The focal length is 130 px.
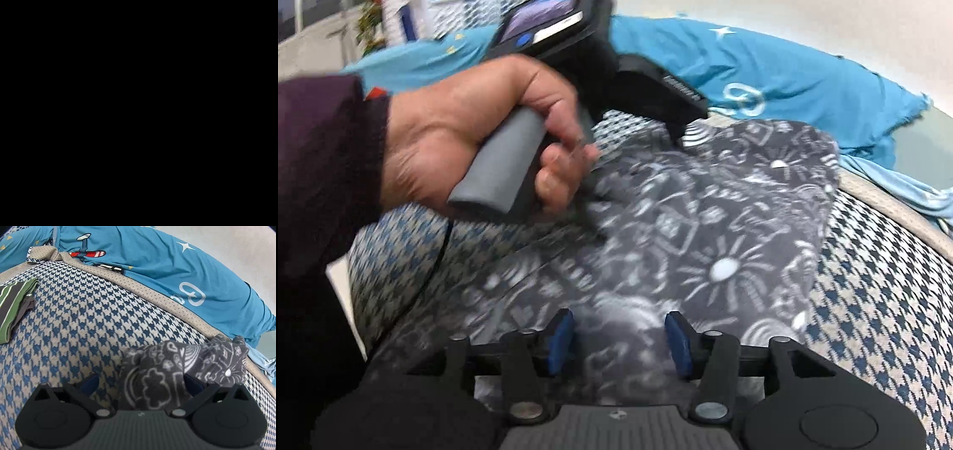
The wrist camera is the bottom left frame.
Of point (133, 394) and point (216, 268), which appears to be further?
point (216, 268)

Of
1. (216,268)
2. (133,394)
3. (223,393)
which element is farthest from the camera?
(216,268)

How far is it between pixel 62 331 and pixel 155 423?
200 mm

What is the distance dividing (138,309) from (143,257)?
0.153 metres

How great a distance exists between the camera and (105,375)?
0.568 feet

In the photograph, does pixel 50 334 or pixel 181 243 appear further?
pixel 181 243

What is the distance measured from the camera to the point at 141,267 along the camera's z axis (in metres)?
0.288

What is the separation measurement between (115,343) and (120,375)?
2.48 inches

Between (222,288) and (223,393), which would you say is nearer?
(223,393)

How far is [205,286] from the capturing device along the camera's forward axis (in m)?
0.264

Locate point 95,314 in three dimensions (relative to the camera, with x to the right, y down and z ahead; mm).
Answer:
(-85, -57, 228)

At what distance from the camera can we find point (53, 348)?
166 mm

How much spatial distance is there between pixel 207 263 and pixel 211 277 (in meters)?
0.038

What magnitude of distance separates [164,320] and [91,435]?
0.259m

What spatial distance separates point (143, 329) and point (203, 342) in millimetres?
144

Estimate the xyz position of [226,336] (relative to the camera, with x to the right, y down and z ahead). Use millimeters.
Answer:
(221, -22, 279)

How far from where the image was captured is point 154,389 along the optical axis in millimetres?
130

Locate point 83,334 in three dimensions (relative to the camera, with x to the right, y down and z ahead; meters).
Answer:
(-0.094, -0.018, 0.197)

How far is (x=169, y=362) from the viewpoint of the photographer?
0.143 metres

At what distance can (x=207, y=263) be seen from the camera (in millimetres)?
240

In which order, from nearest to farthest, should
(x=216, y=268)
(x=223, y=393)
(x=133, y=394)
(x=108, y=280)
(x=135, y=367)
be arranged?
(x=223, y=393) < (x=133, y=394) < (x=135, y=367) < (x=216, y=268) < (x=108, y=280)

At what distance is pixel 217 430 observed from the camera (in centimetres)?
4.1

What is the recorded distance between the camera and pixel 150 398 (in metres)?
0.126
